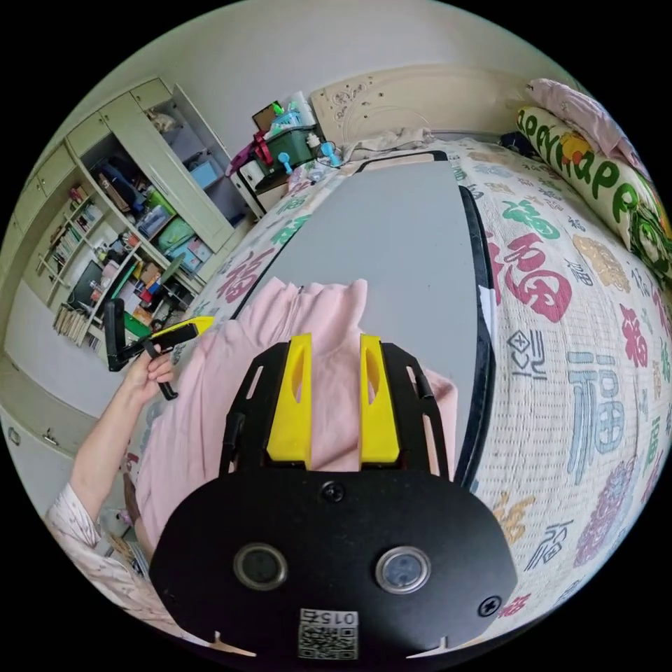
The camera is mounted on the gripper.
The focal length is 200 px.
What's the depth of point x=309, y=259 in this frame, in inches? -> 18.9 in
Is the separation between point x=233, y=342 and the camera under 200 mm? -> No
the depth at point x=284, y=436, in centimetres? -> 6.5 cm
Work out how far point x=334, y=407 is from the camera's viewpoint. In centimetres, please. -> 25.0 cm
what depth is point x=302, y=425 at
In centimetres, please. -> 6.9 cm
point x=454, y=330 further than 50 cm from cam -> No
